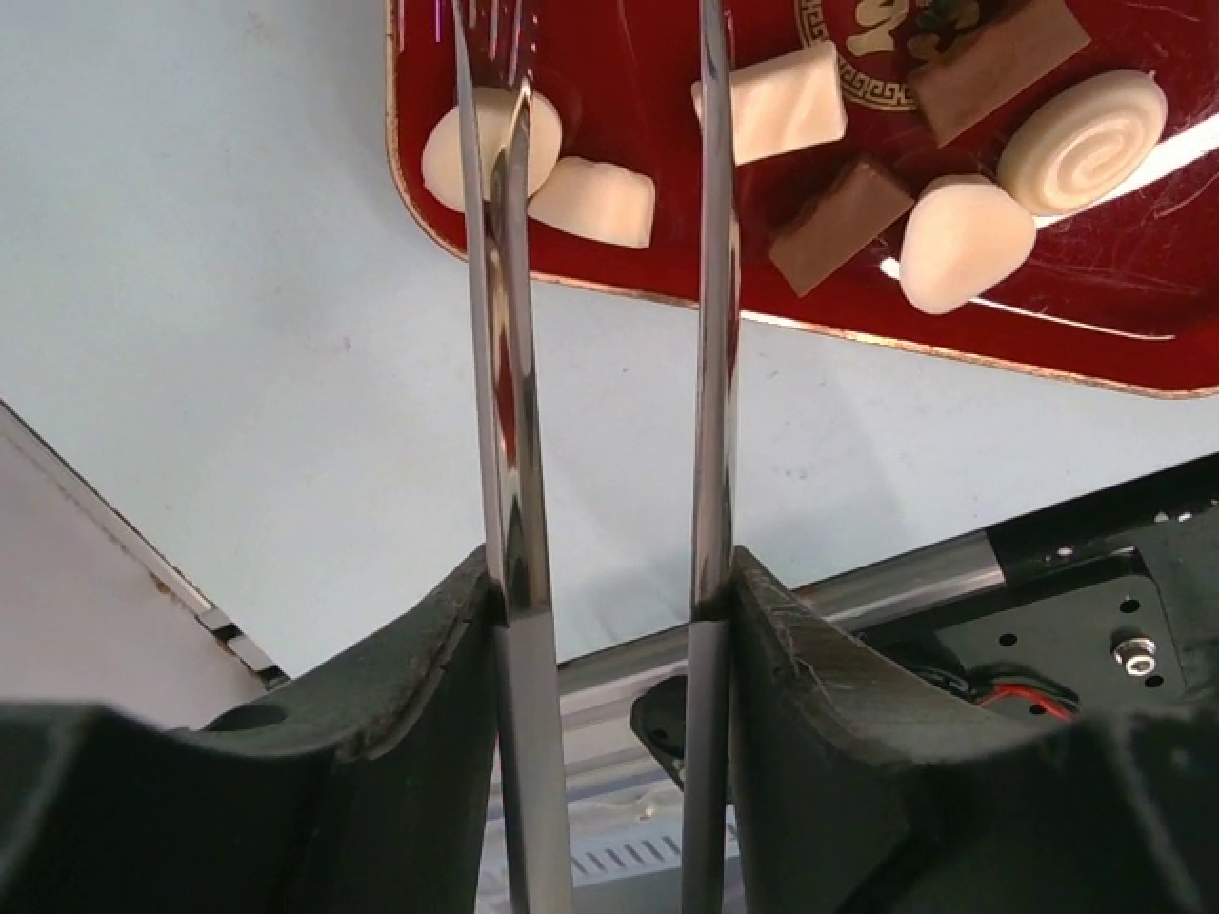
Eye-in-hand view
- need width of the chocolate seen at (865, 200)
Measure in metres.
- 0.017 metres
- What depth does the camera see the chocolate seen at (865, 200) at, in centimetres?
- 19.9 centimetres
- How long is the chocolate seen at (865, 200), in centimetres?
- 3.5 centimetres
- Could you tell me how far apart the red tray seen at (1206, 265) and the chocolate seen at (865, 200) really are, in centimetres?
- 10.1 centimetres
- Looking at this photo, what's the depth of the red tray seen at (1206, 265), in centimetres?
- 21.9 centimetres
